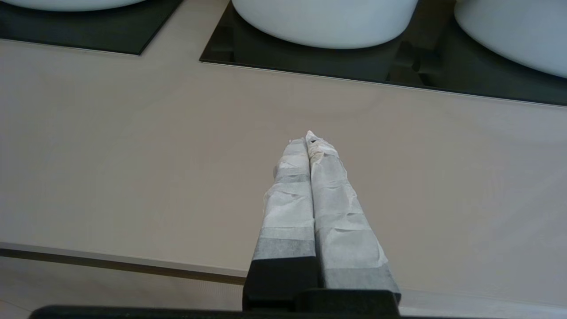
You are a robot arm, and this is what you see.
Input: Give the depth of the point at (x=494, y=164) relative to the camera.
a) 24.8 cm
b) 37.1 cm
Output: a
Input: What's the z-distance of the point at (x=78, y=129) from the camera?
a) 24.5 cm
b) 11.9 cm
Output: a
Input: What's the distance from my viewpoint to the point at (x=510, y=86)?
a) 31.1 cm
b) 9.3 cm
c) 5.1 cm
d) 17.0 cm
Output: a
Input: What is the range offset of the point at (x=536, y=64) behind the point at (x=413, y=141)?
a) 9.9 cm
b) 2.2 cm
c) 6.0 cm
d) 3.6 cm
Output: c
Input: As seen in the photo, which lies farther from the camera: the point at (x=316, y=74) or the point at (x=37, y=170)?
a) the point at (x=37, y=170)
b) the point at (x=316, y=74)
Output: b
